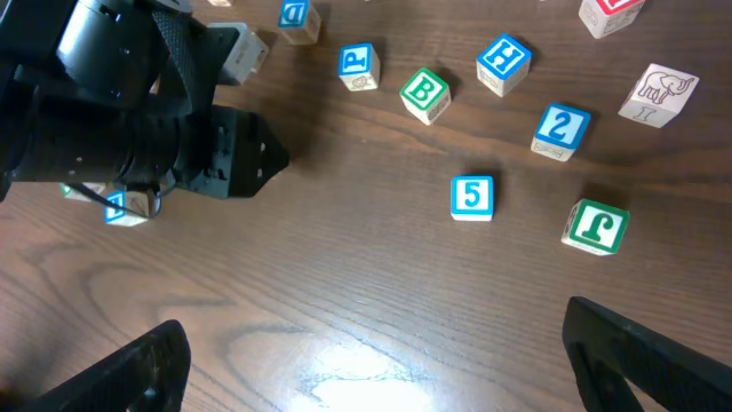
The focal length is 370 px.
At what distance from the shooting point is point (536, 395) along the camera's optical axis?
0.27 meters

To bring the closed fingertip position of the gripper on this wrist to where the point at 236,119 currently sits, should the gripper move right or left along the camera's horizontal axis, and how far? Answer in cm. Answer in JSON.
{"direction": "left", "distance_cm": 8.8}

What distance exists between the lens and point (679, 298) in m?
0.25

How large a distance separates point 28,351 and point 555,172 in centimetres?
59.5

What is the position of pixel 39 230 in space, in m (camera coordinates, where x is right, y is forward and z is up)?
(-0.407, 0.463, -0.034)

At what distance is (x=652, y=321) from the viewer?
0.25 m

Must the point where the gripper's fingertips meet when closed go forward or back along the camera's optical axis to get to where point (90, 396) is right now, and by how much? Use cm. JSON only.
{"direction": "back", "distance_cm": 3.0}

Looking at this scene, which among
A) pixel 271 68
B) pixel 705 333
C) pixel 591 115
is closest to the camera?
pixel 705 333

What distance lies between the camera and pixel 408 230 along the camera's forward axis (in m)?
0.32

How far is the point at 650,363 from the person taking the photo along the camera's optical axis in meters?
0.07

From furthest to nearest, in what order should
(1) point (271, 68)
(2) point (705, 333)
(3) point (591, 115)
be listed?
(1) point (271, 68)
(3) point (591, 115)
(2) point (705, 333)

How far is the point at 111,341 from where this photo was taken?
15.60 inches

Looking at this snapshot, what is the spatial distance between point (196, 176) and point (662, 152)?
13.41 inches

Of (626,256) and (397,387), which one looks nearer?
(626,256)

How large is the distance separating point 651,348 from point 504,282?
23.0 centimetres

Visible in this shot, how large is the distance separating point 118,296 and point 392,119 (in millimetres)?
352

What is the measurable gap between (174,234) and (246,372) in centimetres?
16.4

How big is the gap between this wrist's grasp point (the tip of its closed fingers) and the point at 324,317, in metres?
0.24

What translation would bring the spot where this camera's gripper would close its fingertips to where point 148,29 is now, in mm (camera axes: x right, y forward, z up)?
(-109, 92, 123)

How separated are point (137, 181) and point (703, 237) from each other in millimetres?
382

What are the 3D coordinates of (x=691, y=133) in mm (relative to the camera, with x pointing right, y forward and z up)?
(237, 265, 51)

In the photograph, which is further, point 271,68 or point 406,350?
point 271,68

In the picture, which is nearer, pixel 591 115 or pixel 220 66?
pixel 220 66

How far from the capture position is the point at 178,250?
38.9 centimetres

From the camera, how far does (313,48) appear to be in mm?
380

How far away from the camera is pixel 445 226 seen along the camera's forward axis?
0.31 m

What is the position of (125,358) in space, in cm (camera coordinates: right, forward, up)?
(-4.8, 7.4, -3.1)
